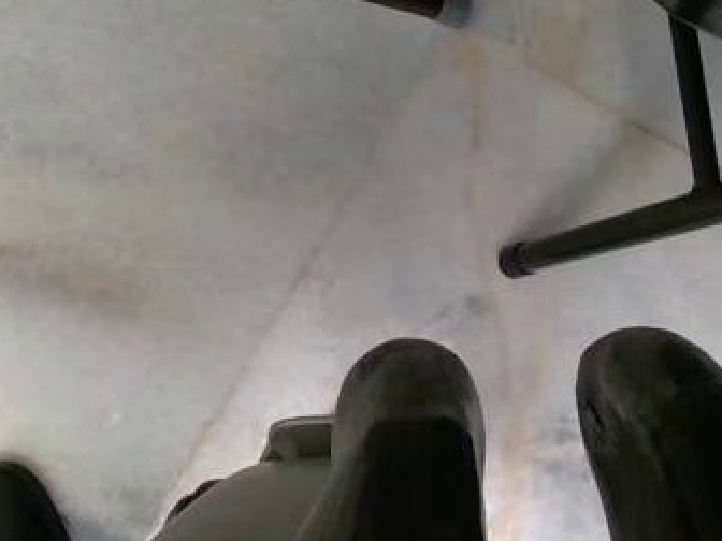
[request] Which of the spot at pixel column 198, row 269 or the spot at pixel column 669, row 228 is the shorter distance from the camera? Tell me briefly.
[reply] The spot at pixel column 669, row 228 is in front.
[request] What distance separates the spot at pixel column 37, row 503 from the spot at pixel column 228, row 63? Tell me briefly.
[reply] Roughly 34.9 centimetres.
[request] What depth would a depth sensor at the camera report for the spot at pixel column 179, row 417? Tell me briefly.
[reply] I'd estimate 65.0 centimetres.
